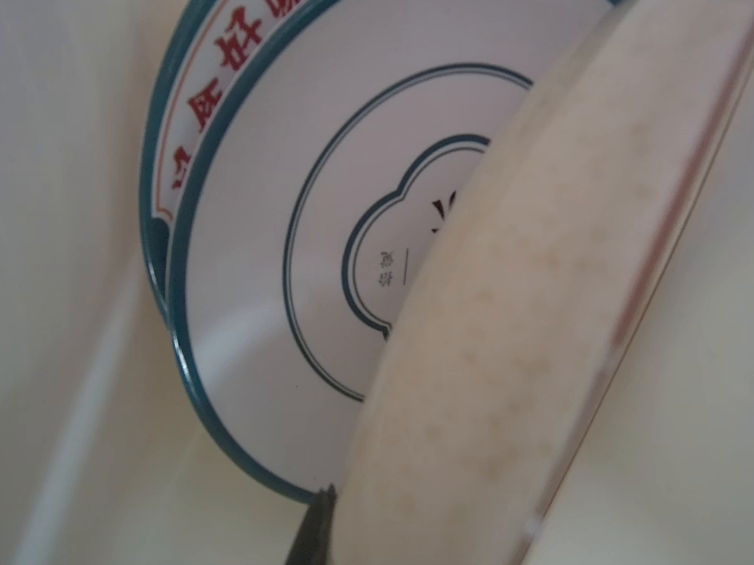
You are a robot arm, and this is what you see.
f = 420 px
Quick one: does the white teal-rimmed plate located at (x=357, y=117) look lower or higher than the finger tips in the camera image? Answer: higher
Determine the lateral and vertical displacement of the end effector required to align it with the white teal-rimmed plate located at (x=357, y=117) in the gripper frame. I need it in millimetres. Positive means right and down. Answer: (-1, -72)
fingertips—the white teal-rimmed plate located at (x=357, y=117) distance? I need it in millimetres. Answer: 87
